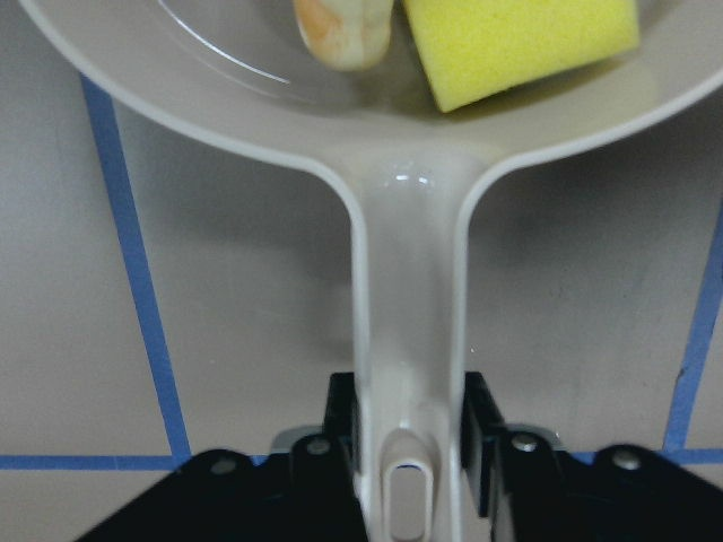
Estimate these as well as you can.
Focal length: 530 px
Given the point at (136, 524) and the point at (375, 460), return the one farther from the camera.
The point at (375, 460)
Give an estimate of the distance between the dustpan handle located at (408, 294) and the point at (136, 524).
0.096 metres
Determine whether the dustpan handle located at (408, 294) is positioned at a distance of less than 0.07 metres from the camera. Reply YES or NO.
NO
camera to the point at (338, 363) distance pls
0.235 metres
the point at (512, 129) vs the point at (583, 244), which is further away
The point at (583, 244)
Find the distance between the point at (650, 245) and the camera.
0.209 metres
